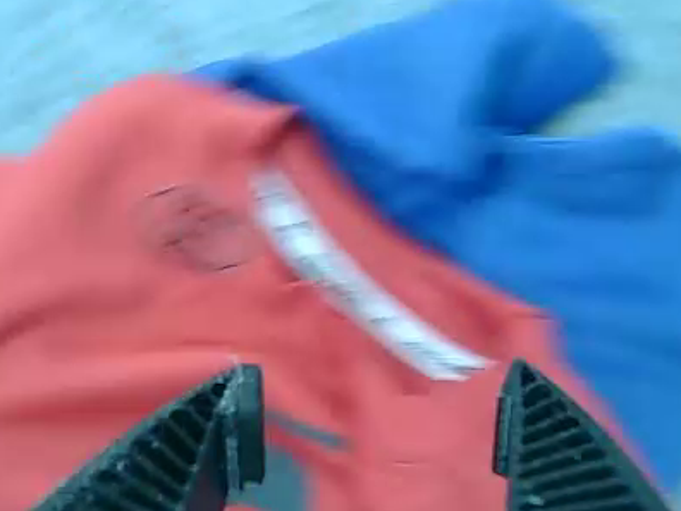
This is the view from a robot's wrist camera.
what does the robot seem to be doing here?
handling or sorting clothes
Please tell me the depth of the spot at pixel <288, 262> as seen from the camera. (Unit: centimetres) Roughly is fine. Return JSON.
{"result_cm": 24}
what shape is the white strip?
it's a long, narrow, slightly curved band.
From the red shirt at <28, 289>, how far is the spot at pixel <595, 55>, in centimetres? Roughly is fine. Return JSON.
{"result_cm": 19}
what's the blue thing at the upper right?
a piece of clothing
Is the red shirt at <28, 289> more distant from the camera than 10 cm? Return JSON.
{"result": true}
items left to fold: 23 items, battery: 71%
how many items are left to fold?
there are 23 items left to fold.
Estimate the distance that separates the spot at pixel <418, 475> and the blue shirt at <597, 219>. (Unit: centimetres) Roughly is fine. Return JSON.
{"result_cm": 10}
